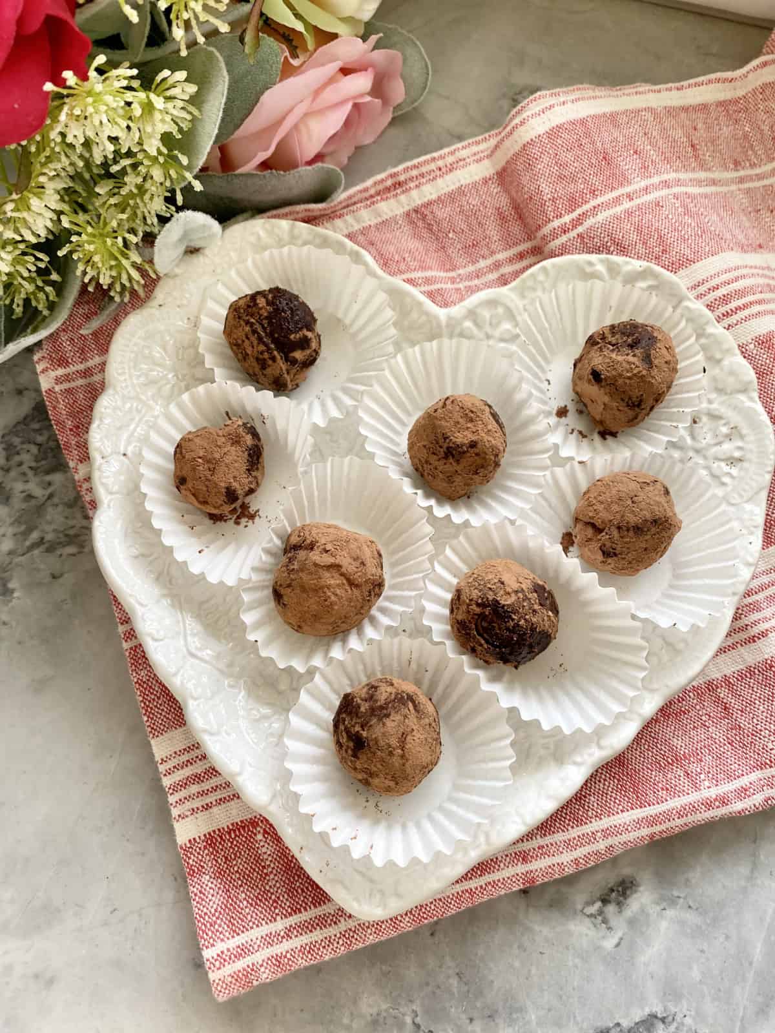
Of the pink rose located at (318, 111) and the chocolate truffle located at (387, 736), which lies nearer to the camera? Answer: The chocolate truffle is in front.
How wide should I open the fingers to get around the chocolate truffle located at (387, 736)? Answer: Close to 0.029 m.
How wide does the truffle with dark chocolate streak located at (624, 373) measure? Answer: 0.034 m, roughly.
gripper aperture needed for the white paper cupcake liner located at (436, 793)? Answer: About 0.062 m, judging by the image.
